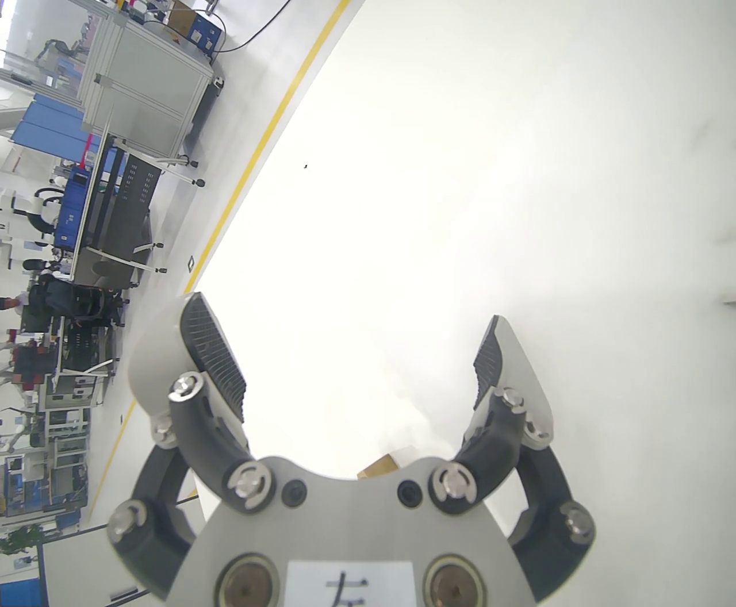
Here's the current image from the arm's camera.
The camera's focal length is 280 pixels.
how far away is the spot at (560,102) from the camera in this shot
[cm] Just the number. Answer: 15
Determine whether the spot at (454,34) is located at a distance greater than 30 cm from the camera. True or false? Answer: false
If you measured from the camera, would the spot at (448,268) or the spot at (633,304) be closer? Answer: spot at (633,304)
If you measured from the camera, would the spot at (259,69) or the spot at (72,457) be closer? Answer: spot at (259,69)
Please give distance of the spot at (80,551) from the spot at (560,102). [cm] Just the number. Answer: 248
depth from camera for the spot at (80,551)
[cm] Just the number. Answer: 130
